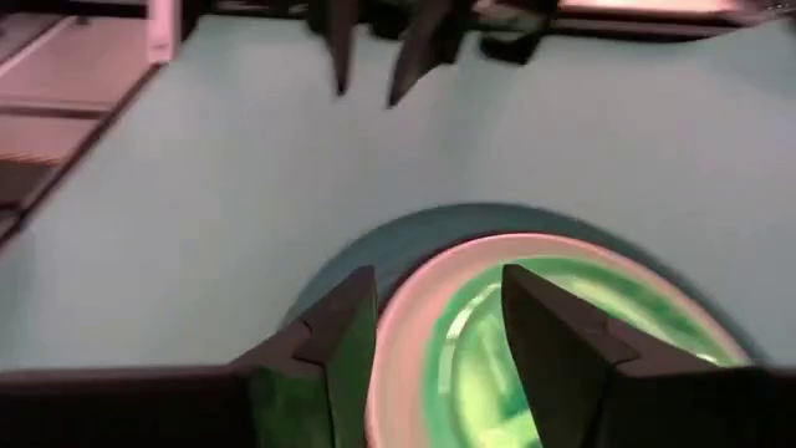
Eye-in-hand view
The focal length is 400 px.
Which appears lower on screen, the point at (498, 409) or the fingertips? the point at (498, 409)
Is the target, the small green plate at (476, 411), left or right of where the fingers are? right
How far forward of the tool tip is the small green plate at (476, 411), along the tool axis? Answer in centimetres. 4.7
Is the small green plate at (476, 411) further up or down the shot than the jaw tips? down
